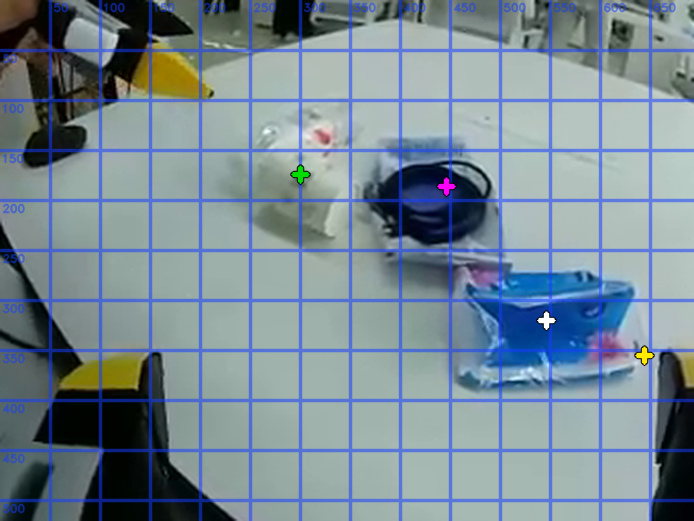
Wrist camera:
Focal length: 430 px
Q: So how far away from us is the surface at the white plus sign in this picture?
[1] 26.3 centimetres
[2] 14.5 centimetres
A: 1
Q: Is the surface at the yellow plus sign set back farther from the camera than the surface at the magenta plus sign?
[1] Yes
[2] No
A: 2
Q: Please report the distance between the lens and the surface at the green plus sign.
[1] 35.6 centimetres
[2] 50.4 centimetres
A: 1
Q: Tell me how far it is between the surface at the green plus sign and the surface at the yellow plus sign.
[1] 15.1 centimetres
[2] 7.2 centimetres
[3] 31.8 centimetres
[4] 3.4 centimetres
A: 3
